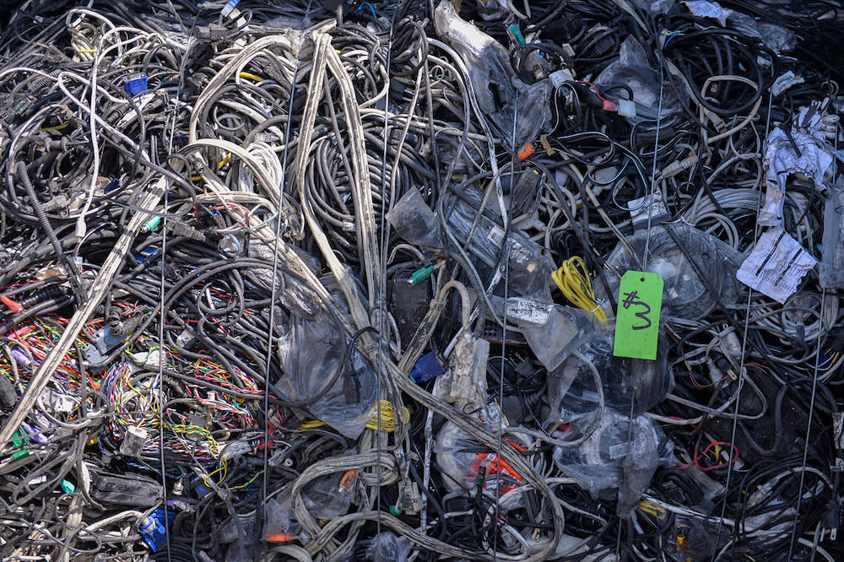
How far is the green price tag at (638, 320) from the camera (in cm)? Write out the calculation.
Edges: (642, 271), (634, 358)
Real size ~ 31.1 cm
Size in the image = sqrt((642 - 634)**2 + (358 - 271)**2) = 87 px
Focal length ~ 610 px
Distance from the camera = focal length * real size / size in the image = 610 * 31.1 / 87 = 218.1 cm
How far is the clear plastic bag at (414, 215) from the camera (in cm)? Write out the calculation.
Edges: (401, 196), (440, 251)
Real size ~ 24.4 cm
Size in the image = sqrt((440 - 401)**2 + (251 - 196)**2) = 67 px
Distance from the camera = focal length * real size / size in the image = 610 * 24.4 / 67 = 222.1 cm
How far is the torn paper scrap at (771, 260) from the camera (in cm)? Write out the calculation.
Edges: (790, 235), (751, 288)
Real size ~ 24.5 cm
Size in the image = sqrt((790 - 751)**2 + (288 - 235)**2) = 66 px
Distance from the camera = focal length * real size / size in the image = 610 * 24.5 / 66 = 226.4 cm
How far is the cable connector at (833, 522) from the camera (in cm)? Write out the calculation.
Edges: (832, 500), (832, 540)
Real size ~ 14.5 cm
Size in the image = 540 - 500 = 40 px
Distance from the camera = focal length * real size / size in the image = 610 * 14.5 / 40 = 221.1 cm
